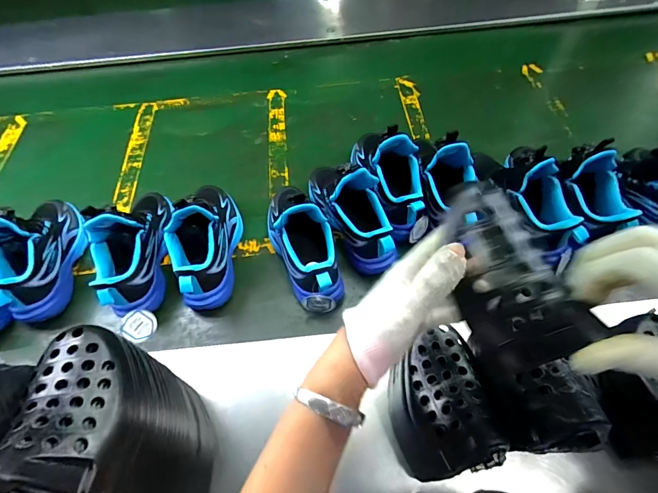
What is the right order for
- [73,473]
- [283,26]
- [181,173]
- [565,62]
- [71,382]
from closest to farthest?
[73,473] < [71,382] < [181,173] < [565,62] < [283,26]

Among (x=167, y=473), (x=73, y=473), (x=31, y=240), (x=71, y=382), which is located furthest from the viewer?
(x=31, y=240)

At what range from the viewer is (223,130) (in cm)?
84.2

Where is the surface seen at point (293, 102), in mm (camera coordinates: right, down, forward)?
(-86, -344, 890)

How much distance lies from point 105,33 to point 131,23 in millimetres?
99

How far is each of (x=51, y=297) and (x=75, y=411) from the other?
15.00 inches

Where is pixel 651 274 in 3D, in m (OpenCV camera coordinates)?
(0.178, 0.016, 0.206)

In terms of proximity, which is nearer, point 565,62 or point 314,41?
point 314,41

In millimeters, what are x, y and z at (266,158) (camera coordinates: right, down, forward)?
(-132, -185, 785)

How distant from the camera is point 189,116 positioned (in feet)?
2.865

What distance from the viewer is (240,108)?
88.3 cm

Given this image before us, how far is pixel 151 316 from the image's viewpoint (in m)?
0.569

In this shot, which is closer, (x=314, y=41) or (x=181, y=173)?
(x=181, y=173)

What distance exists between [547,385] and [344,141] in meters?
0.613

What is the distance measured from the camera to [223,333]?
0.574 m

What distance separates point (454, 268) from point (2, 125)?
1133 mm

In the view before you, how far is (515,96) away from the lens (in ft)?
2.927

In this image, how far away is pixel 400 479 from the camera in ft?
1.438

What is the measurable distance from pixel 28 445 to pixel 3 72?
120.5cm

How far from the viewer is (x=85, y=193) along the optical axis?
75.6cm

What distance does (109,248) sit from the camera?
1.904 ft

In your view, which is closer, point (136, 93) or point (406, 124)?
point (406, 124)

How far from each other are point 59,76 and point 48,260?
71.3 centimetres
